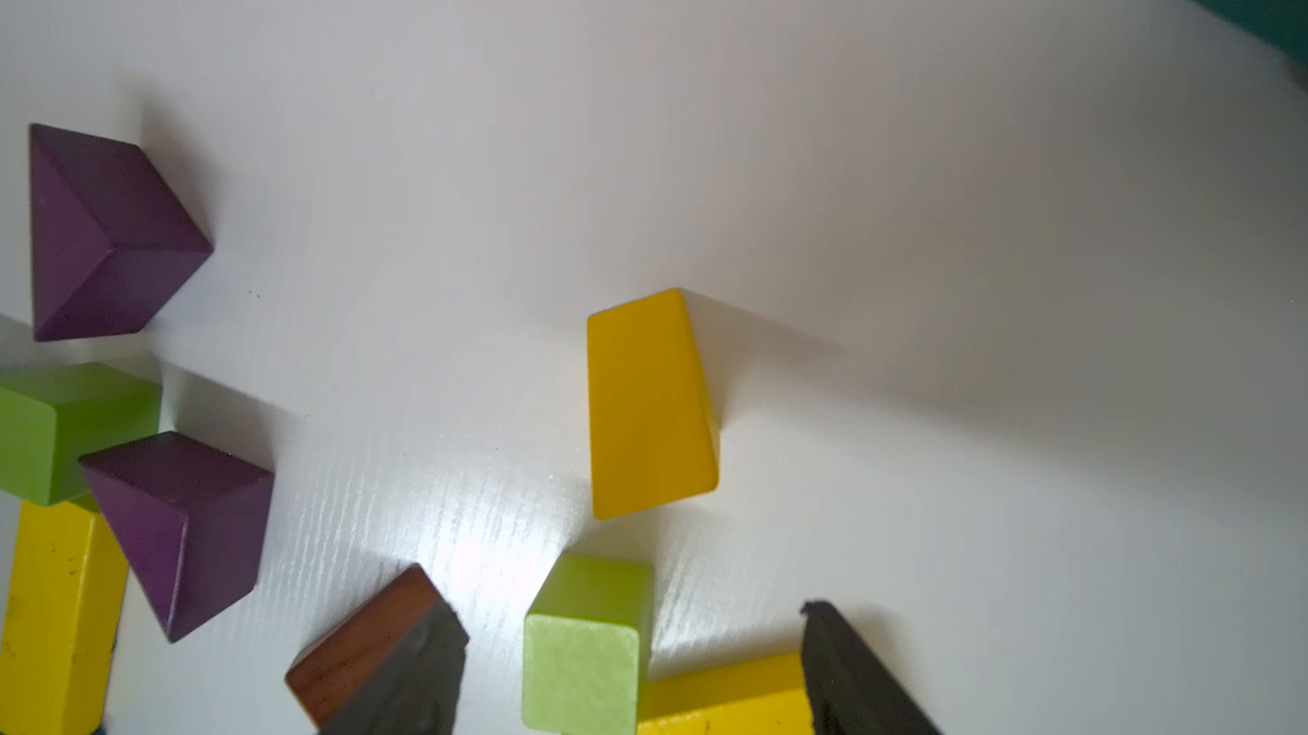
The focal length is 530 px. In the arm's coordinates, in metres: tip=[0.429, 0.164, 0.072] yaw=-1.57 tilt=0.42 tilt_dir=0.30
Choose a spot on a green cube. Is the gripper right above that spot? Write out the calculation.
Green cube: pixel (591, 609)
Where the gripper would land: (653, 503)
Gap right in the picture ~ -0.014 m
Gap up in the picture ~ -0.017 m
Picture right, in the arm's axes = (cos(yaw), sin(yaw)) = (cos(-1.57), sin(-1.57)) = (0.001, -1.000)
Picture up, in the arm's axes = (-sin(yaw), cos(yaw)) = (1.000, 0.001)
Move = gap right * picture right + gap up * picture up = -0.014 * (0.001, -1.000) + (-0.017) * (1.000, 0.001) = (-0.017, 0.014) m
New position = tip + move = (0.429, 0.164) + (-0.017, 0.014) = (0.412, 0.178) m
Length of the move = sqrt((-0.017)**2 + 0.014**2) = 0.022 m
Lined up (within 0.02 m)? 0.022 >= 0.02, so no
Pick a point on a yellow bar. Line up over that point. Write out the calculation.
Yellow bar: pixel (655, 431)
Where the gripper would land: (653, 503)
Gap right in the picture ~ 0.002 m
Gap up in the picture ~ 0.028 m
Picture right, in the arm's axes = (cos(yaw), sin(yaw)) = (cos(-1.57), sin(-1.57)) = (0.001, -1.000)
Picture up, in the arm's axes = (-sin(yaw), cos(yaw)) = (1.000, 0.001)
Move = gap right * picture right + gap up * picture up = 0.002 * (0.001, -1.000) + 0.028 * (1.000, 0.001) = (0.028, -0.002) m
New position = tip + move = (0.429, 0.164) + (0.028, -0.002) = (0.457, 0.162) m
Length of the move = sqrt(0.028**2 + (-0.002)**2) = 0.028 m
Lined up before moving (within 0.02 m)? 0.028 >= 0.02, so no
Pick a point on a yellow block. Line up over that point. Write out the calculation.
Yellow block: pixel (70, 563)
Where the gripper would land: (653, 503)
Gap right in the picture ~ -0.193 m
Gap up in the picture ~ -0.027 m
Picture right, in the arm's axes = (cos(yaw), sin(yaw)) = (cos(-1.57), sin(-1.57)) = (0.001, -1.000)
Picture up, in the arm's axes = (-sin(yaw), cos(yaw)) = (1.000, 0.001)
Move = gap right * picture right + gap up * picture up = -0.193 * (0.001, -1.000) + (-0.027) * (1.000, 0.001) = (-0.027, 0.193) m
New position = tip + move = (0.429, 0.164) + (-0.027, 0.193) = (0.402, 0.357) m
Length of the move = sqrt((-0.027)**2 + 0.193**2) = 0.195 m
Lined up before moving (within 0.02 m)? 0.195 >= 0.02, so no
